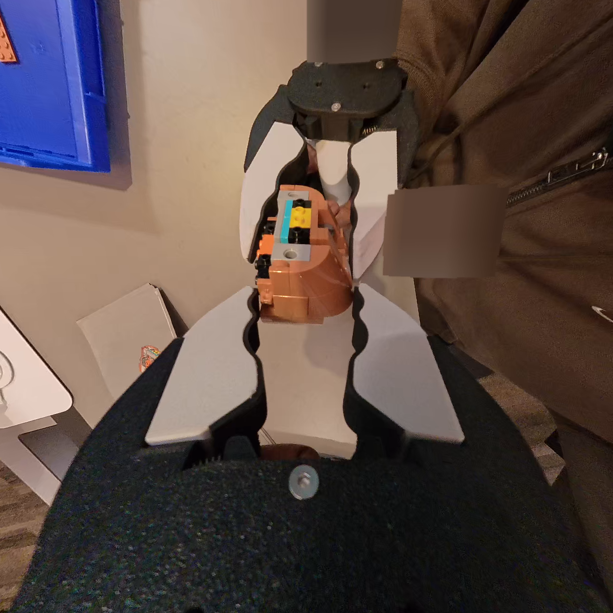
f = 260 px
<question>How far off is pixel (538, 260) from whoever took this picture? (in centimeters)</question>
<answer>21</answer>
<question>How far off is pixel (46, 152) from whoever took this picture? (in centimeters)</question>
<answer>28</answer>
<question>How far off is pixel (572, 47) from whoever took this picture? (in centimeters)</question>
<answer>15</answer>
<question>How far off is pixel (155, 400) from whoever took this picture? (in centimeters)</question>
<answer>7</answer>
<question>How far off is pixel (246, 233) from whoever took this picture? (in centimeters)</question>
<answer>15</answer>
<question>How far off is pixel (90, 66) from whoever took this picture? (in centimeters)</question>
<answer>23</answer>
